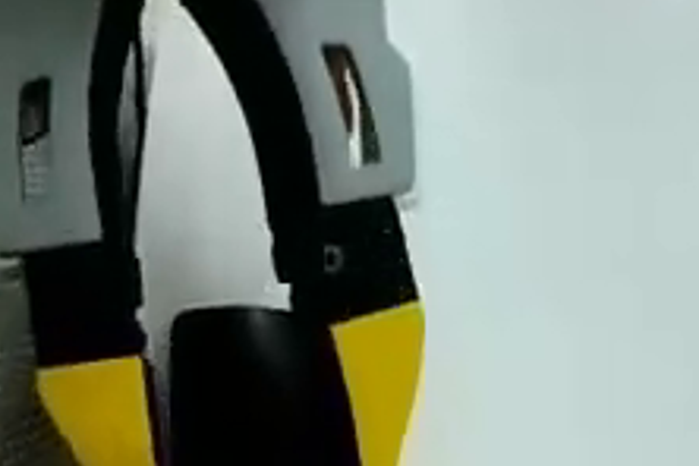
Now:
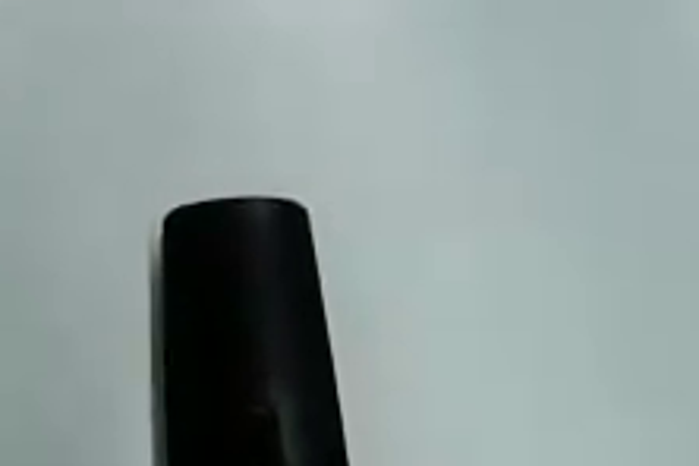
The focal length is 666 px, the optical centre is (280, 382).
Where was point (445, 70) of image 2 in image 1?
out of view
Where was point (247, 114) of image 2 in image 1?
out of view
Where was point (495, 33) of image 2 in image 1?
out of view
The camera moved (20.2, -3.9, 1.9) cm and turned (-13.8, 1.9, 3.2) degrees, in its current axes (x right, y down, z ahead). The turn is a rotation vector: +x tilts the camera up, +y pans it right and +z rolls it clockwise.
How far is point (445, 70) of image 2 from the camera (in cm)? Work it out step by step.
Match in image 1: out of view, so can't triangulate
Depth by eye ~ 20.8 cm
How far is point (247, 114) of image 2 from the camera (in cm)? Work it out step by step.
Match in image 1: out of view, so can't triangulate
Depth by eye ~ 19.6 cm
